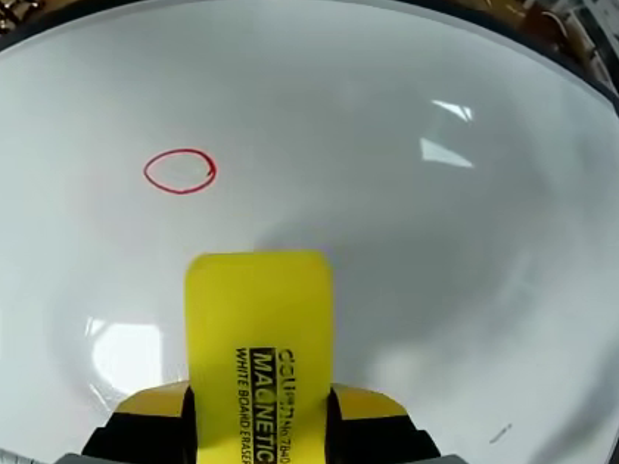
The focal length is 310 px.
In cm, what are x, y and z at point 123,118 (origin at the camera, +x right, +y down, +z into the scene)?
(-11.5, -7.5, 16.2)

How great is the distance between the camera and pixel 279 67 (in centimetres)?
17.7

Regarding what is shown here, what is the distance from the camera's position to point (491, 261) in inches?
6.84

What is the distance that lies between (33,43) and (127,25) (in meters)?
0.120

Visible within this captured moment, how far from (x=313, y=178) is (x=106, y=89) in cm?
15.5

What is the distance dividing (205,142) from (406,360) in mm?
168

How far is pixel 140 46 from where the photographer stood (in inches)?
6.75

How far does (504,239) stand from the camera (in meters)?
0.177

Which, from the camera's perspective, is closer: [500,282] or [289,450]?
[289,450]

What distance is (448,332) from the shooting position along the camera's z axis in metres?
0.164

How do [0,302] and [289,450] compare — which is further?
[0,302]

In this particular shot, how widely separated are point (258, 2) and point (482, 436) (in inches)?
13.74

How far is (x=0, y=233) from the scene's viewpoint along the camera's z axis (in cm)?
14.0

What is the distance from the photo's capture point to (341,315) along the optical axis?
15.9cm

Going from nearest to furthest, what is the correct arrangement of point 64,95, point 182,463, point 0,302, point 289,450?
point 182,463 → point 289,450 → point 0,302 → point 64,95

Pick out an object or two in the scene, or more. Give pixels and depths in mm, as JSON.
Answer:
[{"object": "flat yellow rectangular eraser", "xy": [258, 335], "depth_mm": 88}]

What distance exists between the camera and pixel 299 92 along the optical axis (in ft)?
0.576

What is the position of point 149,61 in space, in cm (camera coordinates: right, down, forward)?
(-10.4, -12.1, 17.0)
